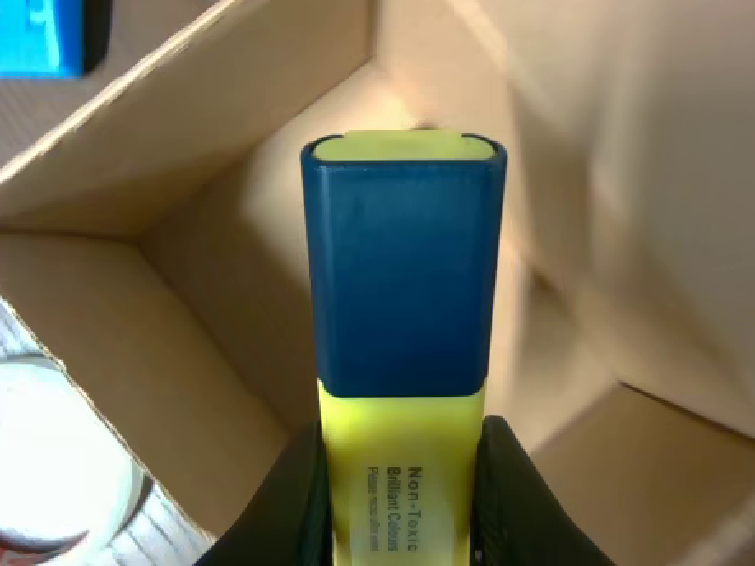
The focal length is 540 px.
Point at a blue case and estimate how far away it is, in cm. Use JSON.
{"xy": [0, 20], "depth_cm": 21.2}
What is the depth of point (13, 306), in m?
0.13
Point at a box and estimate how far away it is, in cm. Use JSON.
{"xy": [709, 349], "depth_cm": 15.2}
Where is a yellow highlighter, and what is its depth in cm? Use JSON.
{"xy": [403, 188], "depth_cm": 6.2}
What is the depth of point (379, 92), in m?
0.23
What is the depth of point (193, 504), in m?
0.14
